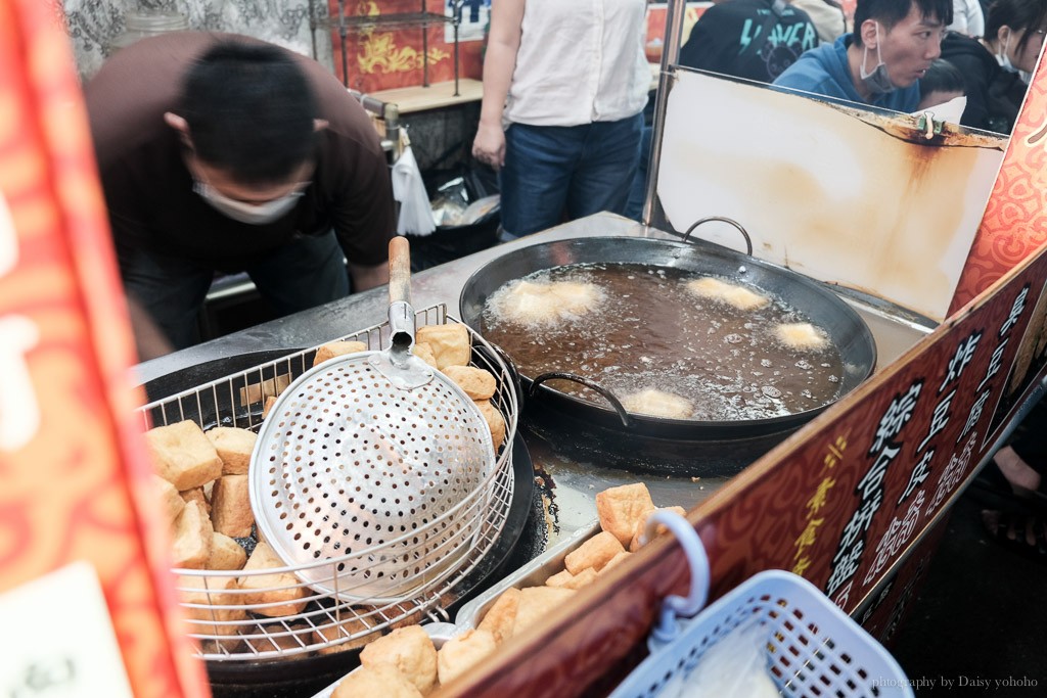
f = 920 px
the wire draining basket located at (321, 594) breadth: 41.1 centimetres.
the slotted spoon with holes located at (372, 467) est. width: 24.0 centimetres.
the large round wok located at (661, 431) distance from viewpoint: 114.3 centimetres.
